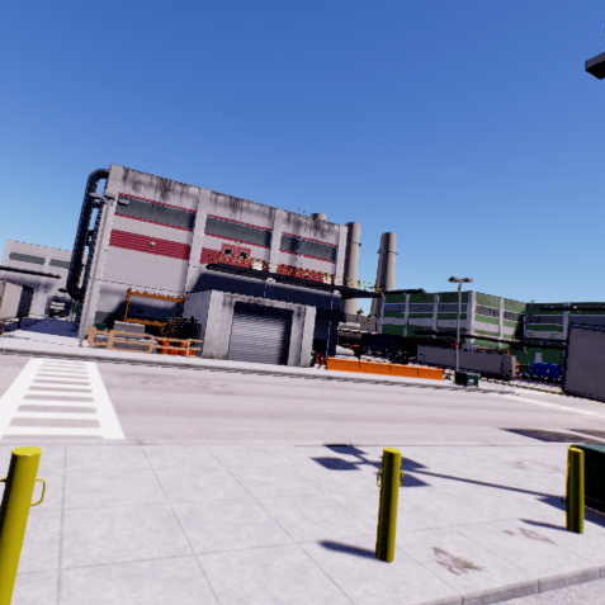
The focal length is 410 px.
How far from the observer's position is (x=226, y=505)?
579 centimetres

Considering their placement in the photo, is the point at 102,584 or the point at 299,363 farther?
the point at 299,363

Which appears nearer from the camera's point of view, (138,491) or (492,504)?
(138,491)

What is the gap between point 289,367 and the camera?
31.6 meters

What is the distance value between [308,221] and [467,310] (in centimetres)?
5015

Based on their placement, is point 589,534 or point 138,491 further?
point 589,534

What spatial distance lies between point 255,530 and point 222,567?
36.4 inches

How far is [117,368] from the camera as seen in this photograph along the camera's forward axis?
19514 millimetres

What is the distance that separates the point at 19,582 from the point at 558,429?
72.2 ft

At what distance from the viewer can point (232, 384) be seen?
769 inches

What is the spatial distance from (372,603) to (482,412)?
2021cm

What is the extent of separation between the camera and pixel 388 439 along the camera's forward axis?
42.0ft

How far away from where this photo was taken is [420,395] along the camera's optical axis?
26999 millimetres

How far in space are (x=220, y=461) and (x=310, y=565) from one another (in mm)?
3284

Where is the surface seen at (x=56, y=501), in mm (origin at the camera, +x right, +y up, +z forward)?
(-3091, -2472, 5045)

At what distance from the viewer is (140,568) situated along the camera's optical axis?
406 cm

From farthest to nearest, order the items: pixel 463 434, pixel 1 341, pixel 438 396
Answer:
pixel 438 396 → pixel 1 341 → pixel 463 434

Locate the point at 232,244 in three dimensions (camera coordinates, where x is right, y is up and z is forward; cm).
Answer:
(-689, 570, 3842)

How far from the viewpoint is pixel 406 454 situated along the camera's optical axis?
400 inches

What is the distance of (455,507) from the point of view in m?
7.18

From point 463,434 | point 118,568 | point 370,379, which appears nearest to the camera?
point 118,568

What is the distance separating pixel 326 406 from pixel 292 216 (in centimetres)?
2805

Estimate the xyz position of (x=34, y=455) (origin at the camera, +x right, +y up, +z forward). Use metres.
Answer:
(-2.18, -1.24, 3.23)
